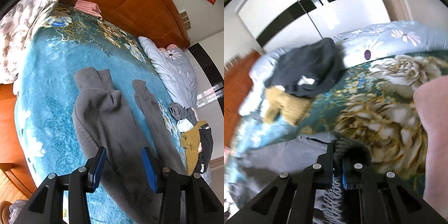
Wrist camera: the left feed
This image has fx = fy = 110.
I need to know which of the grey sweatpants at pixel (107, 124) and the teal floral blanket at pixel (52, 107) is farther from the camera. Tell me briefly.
Farther: the grey sweatpants
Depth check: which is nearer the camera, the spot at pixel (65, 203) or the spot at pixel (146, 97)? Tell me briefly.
The spot at pixel (65, 203), it seems.
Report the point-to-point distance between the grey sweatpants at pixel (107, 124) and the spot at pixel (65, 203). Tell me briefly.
I get 15.1 centimeters.
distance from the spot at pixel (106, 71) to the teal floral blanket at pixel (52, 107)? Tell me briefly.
Best guess: 12.3 centimeters.
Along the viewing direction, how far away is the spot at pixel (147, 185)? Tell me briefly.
18.1 centimeters, roughly.
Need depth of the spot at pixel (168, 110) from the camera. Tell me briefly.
Depth: 52.5 centimeters.
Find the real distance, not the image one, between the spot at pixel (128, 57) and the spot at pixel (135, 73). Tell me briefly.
Best guess: 11.0 centimeters.
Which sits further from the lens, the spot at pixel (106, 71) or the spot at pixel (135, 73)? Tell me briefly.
Looks like the spot at pixel (135, 73).
